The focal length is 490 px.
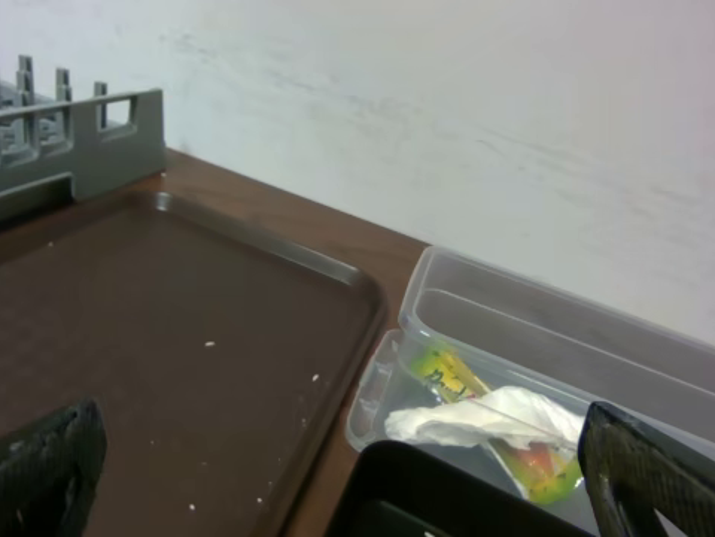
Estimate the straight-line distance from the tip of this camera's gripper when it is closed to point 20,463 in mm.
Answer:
53

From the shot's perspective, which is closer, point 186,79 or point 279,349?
point 279,349

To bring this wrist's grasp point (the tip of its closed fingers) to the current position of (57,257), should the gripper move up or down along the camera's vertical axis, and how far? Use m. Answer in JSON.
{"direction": "up", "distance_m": 0.044}

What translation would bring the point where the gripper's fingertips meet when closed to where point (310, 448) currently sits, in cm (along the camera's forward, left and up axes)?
(20.2, 2.4, -7.6)

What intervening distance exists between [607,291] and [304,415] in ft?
1.409

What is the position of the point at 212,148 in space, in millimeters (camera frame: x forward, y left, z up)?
(649, 198, 163)

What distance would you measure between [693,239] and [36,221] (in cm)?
66.3

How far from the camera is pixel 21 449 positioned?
7.2cm

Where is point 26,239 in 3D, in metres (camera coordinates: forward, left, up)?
(0.390, 0.278, 0.024)

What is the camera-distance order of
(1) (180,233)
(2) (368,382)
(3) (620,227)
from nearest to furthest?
(2) (368,382)
(1) (180,233)
(3) (620,227)

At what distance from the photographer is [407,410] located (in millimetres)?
304

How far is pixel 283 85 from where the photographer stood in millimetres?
591

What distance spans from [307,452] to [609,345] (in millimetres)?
240

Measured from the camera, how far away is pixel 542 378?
0.924 feet

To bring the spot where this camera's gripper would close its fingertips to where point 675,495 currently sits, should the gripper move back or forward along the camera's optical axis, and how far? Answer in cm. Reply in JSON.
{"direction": "back", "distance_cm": 2.5}

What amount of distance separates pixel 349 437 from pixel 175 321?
15.9 centimetres

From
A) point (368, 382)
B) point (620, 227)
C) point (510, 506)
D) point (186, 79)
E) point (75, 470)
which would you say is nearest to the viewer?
point (75, 470)

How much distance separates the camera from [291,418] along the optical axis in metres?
0.316

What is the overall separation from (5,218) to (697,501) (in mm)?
487

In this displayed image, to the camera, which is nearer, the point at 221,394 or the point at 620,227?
the point at 221,394

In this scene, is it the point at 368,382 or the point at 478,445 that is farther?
the point at 368,382

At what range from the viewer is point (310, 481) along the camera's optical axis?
0.921 feet

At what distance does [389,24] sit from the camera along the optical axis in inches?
21.05

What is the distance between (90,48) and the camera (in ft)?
2.097

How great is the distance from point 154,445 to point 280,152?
43.6 cm

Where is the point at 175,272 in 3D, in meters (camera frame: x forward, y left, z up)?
(0.415, 0.160, -0.003)

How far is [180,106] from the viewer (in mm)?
638
